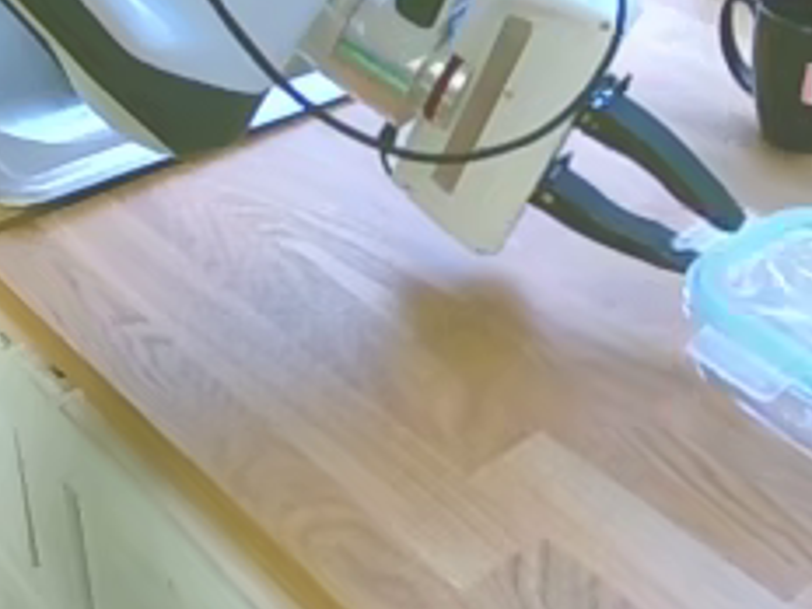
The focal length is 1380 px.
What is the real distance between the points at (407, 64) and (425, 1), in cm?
3.8
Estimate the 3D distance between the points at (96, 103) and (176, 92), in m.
0.046
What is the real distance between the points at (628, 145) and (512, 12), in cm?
9.2
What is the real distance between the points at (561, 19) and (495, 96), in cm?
7.0
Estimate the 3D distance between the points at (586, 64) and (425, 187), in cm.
15.0
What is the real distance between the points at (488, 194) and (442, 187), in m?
0.032
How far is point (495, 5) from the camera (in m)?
0.683
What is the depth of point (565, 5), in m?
0.660
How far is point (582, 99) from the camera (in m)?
0.702
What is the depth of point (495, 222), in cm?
77.7
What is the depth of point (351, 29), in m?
0.718
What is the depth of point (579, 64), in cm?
67.9
